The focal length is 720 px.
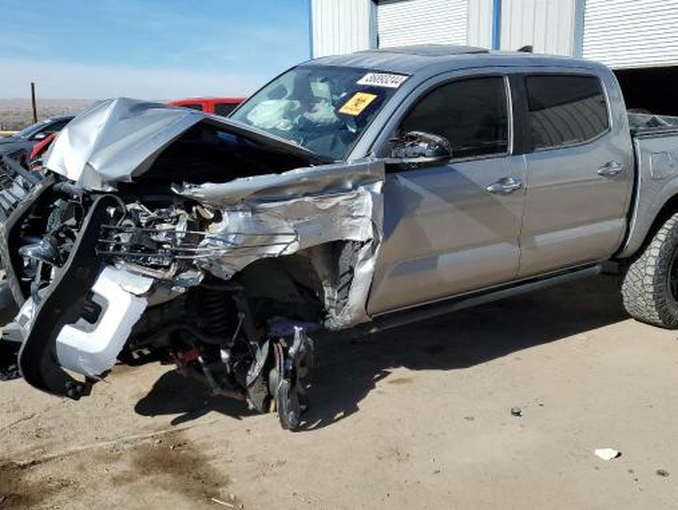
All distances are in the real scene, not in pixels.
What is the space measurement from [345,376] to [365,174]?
1.51 meters

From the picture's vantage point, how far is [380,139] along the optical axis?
3.86 meters

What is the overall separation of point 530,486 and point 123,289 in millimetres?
2055

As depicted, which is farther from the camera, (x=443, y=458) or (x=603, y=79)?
(x=603, y=79)

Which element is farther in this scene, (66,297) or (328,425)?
(328,425)

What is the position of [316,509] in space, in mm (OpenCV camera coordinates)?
(-99, 1112, 3153)

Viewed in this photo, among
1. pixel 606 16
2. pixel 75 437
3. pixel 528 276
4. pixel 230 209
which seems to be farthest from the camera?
pixel 606 16

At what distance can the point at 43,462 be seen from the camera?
3.60 metres

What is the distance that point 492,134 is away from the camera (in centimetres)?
431

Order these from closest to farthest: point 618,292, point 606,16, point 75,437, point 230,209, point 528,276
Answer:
point 230,209 → point 75,437 → point 528,276 → point 618,292 → point 606,16

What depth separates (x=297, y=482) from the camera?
3357 mm

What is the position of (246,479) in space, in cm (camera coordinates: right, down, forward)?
(-43, 106, 340)

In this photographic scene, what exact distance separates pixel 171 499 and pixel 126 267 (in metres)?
1.07

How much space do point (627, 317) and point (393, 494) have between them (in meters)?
3.23

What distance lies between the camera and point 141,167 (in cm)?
332

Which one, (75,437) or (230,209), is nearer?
(230,209)

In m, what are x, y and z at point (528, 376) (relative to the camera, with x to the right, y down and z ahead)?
(1.20, 0.77, 4.51)

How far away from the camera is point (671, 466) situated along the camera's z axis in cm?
342

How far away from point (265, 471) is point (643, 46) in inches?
441

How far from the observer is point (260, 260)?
3774 millimetres

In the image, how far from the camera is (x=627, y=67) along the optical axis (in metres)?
12.3

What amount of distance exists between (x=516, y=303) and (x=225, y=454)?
10.7 feet

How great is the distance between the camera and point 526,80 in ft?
14.8
